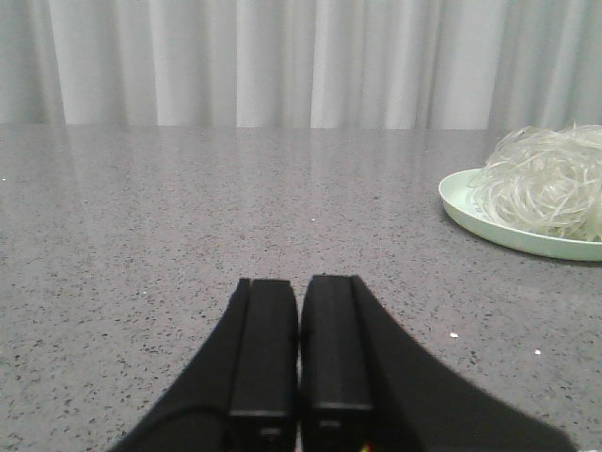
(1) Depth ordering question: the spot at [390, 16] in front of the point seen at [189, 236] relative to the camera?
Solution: No.
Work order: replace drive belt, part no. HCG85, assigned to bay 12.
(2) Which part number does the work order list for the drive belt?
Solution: HCG85
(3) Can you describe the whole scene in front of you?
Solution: I'm looking across a speckled grey surface with a pale, ribbed or pleated backdrop behind it. A plate holding a tangled heap of thin, pale strands sits on the right, partly cut off by the edge of the view. Two dark gripper fingers reach in from the bottom.
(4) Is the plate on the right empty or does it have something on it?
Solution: It has a heap of thin, tangled strands on it.
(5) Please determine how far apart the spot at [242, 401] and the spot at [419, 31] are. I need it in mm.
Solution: 755
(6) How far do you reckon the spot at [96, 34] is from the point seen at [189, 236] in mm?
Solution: 532
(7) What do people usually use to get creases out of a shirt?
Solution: An iron
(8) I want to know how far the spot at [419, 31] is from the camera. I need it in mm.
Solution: 735
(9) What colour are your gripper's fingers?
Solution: Black
